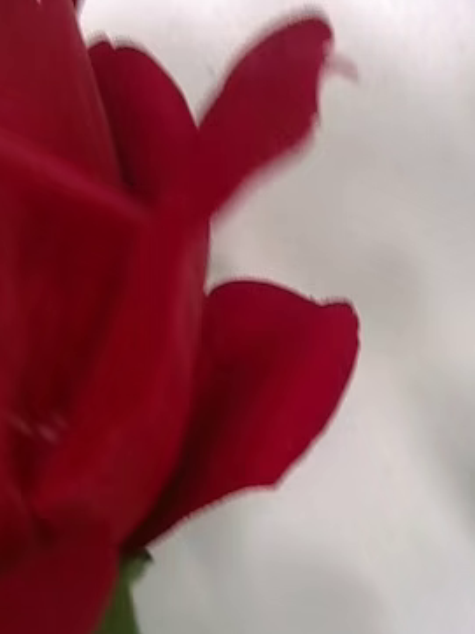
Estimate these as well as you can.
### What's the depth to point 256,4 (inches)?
4.2 in

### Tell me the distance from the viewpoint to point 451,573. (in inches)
4.5 in

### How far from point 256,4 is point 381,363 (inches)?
2.2 in

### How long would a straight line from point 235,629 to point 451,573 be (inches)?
1.5 in

